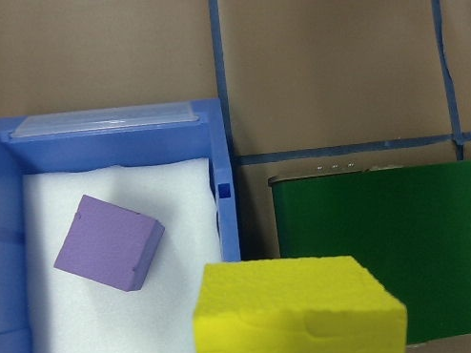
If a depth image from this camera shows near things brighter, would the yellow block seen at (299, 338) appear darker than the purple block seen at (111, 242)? No
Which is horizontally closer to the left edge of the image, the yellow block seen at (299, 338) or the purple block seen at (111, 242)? The purple block
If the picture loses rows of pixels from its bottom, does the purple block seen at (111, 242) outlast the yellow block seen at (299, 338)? Yes
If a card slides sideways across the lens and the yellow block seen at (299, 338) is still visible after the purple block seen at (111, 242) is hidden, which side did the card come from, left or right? Left
